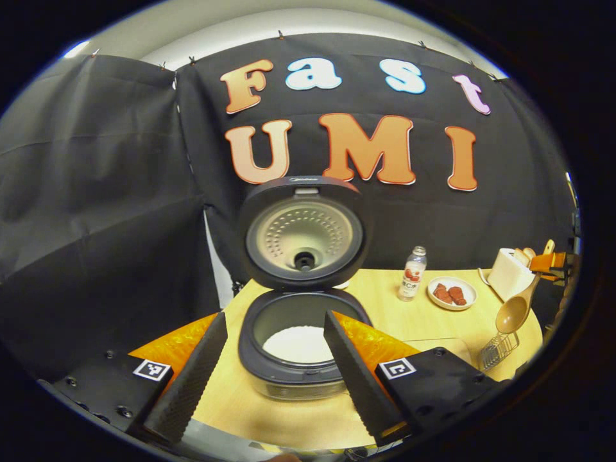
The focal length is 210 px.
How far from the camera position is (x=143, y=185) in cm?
58.9

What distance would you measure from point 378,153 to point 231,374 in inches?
34.18

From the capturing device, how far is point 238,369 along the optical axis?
34.2 centimetres

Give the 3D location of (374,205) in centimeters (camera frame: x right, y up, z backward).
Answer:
(25.5, 11.0, -74.9)

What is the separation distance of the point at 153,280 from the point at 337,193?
0.805 m

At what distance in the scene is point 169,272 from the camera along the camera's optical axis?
29.35 inches

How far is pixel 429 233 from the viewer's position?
704 millimetres

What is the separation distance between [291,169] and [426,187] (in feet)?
1.757

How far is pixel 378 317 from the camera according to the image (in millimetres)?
521

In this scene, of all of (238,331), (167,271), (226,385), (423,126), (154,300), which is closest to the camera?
(226,385)

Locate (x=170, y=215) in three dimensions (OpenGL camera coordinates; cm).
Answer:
(-58.9, 8.0, -73.9)

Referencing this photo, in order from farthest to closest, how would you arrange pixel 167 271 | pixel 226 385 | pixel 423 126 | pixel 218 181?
pixel 218 181
pixel 167 271
pixel 423 126
pixel 226 385

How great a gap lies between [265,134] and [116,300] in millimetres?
953

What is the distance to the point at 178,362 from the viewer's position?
2.53 inches

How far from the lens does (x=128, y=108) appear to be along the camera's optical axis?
1.477 ft

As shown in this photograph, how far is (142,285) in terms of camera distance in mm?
572

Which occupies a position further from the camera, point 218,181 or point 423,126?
point 218,181

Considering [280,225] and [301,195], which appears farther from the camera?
[280,225]

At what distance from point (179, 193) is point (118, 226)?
1.263 feet

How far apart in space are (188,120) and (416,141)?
108.2 centimetres

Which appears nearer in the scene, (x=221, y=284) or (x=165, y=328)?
(x=165, y=328)

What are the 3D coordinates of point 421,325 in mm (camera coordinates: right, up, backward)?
(333, -290, -453)

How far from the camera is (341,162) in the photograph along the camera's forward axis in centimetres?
72.8
